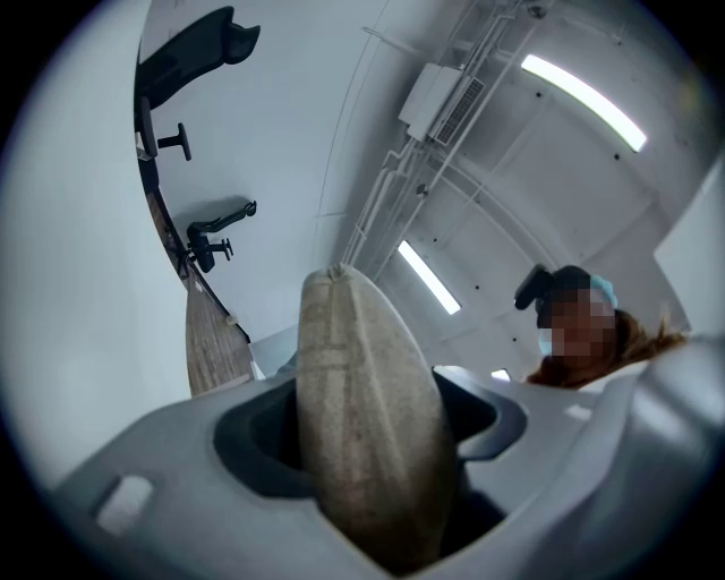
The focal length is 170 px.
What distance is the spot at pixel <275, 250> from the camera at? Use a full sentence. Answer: From the lens, the spot at pixel <275, 250> is about 2.59 metres away.
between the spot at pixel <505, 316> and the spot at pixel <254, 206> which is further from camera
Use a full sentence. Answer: Seen from the camera, of the spot at pixel <505, 316> and the spot at pixel <254, 206> the further one is the spot at pixel <505, 316>.
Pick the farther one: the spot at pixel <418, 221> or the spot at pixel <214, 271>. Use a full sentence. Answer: Comparing the spot at pixel <418, 221> with the spot at pixel <214, 271>, the object at greater depth is the spot at pixel <418, 221>.
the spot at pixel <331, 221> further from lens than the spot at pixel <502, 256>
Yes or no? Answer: Yes
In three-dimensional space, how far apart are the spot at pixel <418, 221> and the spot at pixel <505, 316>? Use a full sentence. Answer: A straight line from the spot at pixel <418, 221> to the spot at pixel <505, 316> would be 2.14 metres long.
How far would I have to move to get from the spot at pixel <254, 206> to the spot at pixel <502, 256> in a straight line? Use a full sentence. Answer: In the real scene, the spot at pixel <254, 206> and the spot at pixel <502, 256> are separated by 3.22 metres, point to point.
